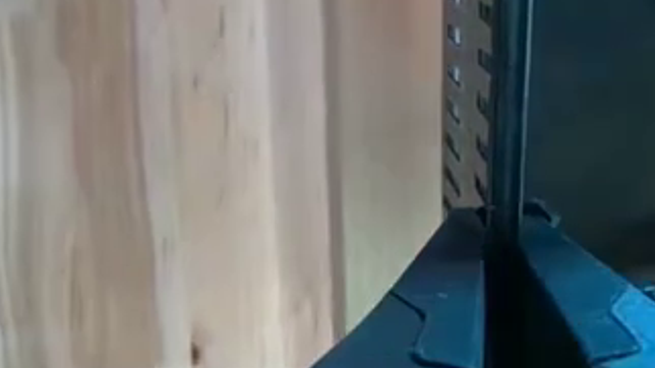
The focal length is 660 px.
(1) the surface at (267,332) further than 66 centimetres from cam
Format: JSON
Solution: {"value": false}
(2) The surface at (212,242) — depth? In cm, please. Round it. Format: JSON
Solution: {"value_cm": 34}
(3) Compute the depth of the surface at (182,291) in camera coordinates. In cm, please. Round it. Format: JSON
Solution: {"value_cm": 34}
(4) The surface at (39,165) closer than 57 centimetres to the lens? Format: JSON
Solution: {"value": true}
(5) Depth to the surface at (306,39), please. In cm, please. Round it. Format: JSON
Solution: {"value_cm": 33}
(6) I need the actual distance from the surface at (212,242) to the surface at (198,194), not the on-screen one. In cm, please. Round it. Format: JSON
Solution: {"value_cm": 3}
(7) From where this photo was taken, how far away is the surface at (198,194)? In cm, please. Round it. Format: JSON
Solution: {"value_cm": 33}
